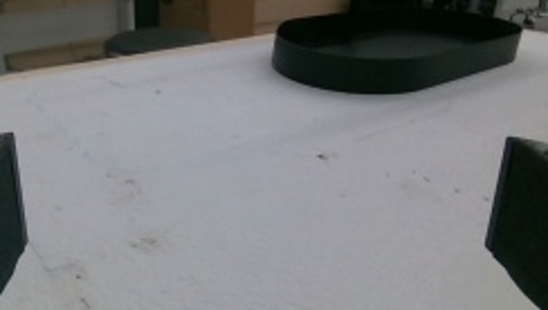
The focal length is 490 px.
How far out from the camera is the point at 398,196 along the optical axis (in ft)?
0.897

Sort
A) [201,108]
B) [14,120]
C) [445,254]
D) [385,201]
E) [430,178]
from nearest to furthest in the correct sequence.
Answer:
[445,254], [385,201], [430,178], [14,120], [201,108]

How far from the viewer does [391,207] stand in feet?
0.858

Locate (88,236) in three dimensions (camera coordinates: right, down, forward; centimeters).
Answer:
(-8.3, 3.7, 21.2)

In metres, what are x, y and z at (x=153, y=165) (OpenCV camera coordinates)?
(-0.071, 0.006, 0.280)

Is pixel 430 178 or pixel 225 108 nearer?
pixel 430 178

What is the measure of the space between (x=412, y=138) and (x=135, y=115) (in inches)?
7.67

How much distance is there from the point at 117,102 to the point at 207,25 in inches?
74.93

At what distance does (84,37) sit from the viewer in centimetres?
199.5

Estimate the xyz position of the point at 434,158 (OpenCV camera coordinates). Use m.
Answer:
(0.099, 0.002, 0.321)

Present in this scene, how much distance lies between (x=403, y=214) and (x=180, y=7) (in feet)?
7.368

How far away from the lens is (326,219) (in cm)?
24.6

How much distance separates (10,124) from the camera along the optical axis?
0.316m

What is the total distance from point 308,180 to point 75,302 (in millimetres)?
145

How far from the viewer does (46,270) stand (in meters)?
0.189

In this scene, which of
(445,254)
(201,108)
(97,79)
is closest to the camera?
(445,254)

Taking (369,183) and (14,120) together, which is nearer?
(369,183)

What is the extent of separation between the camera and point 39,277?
0.606 feet

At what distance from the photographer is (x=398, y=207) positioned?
0.860ft

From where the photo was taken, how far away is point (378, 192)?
10.82 inches

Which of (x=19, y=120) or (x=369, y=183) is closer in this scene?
(x=369, y=183)

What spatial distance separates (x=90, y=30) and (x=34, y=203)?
1.983 m

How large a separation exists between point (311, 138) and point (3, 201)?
26.7cm
